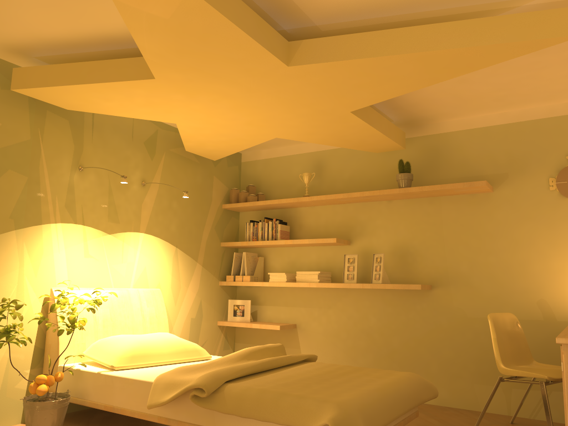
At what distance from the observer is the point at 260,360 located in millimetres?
2935

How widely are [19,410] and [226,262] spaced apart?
236cm

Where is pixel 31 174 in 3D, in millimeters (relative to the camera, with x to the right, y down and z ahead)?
(-1754, -268, 3422)

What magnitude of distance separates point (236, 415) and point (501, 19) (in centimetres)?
236

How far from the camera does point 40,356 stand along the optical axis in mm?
3395

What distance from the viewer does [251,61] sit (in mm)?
2709

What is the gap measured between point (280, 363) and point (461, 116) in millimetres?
2585

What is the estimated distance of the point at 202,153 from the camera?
4.63 m

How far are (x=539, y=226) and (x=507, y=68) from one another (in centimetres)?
129

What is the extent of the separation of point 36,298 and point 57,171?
911mm

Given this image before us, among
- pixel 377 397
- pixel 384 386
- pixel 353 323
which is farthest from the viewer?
pixel 353 323

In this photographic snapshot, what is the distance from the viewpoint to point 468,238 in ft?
13.4

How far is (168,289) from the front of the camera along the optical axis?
175 inches

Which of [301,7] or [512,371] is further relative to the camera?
[512,371]

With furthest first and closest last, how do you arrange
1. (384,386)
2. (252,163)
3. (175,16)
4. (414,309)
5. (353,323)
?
(252,163) → (353,323) → (414,309) → (384,386) → (175,16)

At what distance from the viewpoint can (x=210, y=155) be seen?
468 cm

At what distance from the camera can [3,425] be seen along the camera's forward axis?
3.16 m

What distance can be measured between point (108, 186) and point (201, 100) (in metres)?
1.22

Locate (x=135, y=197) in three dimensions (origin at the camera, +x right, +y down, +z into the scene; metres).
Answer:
(-1.26, -0.13, 4.19)

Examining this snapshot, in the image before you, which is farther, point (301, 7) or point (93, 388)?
point (93, 388)

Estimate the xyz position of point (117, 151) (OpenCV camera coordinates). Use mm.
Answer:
(-1374, -510, 4055)

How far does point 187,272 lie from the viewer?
4663 millimetres

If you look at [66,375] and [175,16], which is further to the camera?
[66,375]
